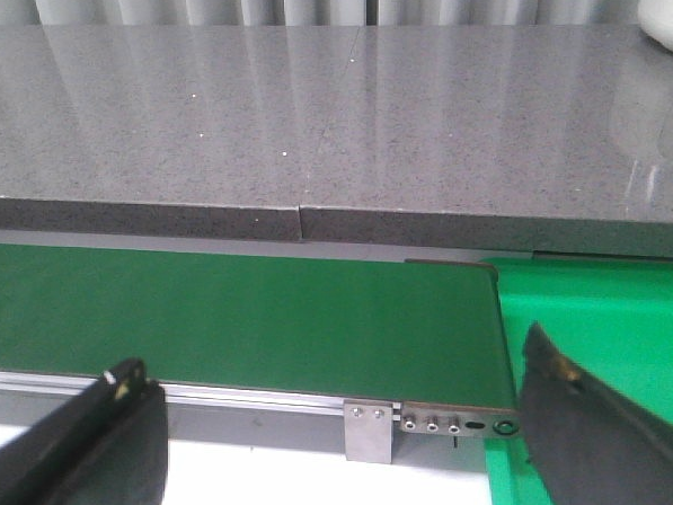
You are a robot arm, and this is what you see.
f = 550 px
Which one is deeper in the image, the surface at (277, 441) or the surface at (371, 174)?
surface at (371, 174)
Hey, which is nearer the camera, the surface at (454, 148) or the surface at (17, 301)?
surface at (17, 301)
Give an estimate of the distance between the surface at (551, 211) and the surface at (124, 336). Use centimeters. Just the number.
37.9
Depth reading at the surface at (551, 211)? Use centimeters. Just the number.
50.6
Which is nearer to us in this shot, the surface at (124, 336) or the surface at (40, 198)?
surface at (124, 336)
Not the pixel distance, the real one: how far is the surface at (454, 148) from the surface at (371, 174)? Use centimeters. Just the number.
10.8
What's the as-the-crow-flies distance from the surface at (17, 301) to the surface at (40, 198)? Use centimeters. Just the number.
13.3
